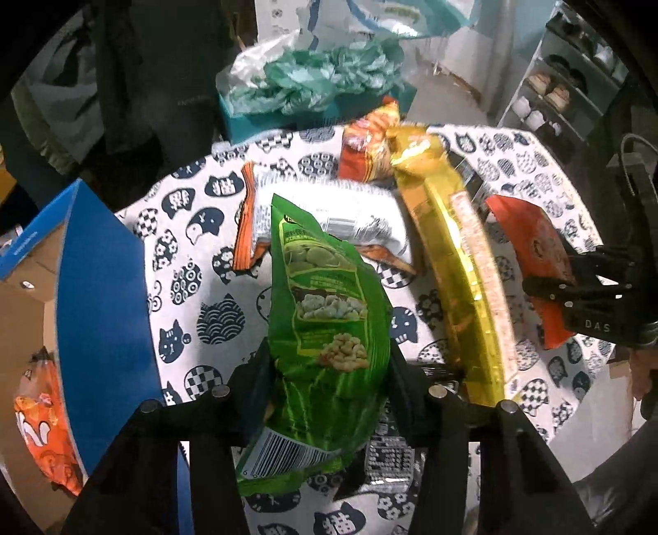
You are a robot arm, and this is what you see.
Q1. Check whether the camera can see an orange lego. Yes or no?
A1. no

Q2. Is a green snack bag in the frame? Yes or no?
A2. yes

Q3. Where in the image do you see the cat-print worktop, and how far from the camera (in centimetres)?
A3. 198,264, 18.8 cm

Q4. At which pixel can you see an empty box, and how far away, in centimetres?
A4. not in frame

